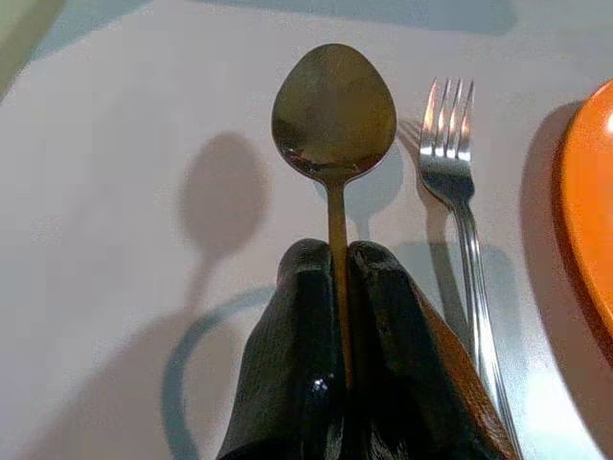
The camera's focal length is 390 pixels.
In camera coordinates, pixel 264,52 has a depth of 20.8 cm.
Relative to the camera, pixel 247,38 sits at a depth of 21.3 cm.
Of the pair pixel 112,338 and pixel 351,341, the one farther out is pixel 112,338.
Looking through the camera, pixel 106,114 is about 17.4 cm away.
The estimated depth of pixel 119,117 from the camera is 17.4 cm.
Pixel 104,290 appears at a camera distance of 13.1 cm.
